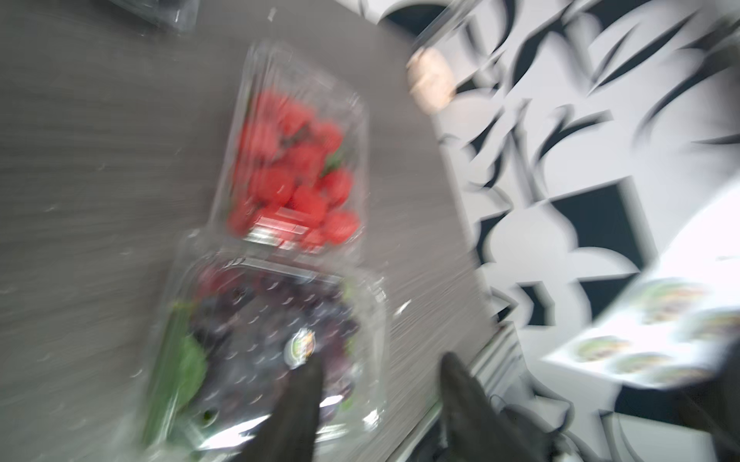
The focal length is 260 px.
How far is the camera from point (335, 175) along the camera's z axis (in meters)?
0.320

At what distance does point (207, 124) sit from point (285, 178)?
0.109m

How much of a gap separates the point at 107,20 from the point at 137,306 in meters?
0.251

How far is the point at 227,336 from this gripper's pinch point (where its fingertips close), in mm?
144

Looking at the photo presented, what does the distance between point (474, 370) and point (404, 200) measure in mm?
349

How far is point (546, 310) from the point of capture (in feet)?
1.944

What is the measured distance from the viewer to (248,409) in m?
0.187

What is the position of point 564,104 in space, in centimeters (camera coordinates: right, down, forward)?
(38.2, -22.5, 52.5)

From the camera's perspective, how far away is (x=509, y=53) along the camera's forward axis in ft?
1.916

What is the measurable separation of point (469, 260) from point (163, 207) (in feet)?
1.847

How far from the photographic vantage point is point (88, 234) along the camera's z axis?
20.3 cm

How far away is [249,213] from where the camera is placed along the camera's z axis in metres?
0.234

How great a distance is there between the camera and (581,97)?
50.6 centimetres

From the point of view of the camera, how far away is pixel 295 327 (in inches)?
8.70

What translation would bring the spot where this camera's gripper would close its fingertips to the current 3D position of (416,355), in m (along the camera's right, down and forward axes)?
(0.063, 0.152, 0.322)

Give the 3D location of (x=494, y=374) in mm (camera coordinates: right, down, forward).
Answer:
(254, 309, 558)

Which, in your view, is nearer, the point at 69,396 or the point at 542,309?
the point at 69,396

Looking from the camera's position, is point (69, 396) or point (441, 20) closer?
point (69, 396)

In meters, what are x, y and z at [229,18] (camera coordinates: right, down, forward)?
(-0.190, -0.244, 0.330)

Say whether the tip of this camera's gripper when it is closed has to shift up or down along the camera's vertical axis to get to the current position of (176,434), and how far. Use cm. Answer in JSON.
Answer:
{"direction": "down", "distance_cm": 7.7}

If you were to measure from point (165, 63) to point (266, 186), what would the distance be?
167mm

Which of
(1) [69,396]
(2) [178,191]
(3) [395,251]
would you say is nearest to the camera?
(1) [69,396]

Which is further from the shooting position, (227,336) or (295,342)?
(295,342)

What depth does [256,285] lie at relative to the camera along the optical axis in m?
0.213

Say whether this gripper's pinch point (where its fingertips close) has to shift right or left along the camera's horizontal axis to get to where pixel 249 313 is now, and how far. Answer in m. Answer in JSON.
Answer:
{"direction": "left", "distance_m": 0.100}

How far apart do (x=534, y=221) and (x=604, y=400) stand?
37.5 cm

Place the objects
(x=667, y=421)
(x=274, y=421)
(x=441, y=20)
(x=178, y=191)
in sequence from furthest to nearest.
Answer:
(x=441, y=20) > (x=667, y=421) > (x=178, y=191) > (x=274, y=421)
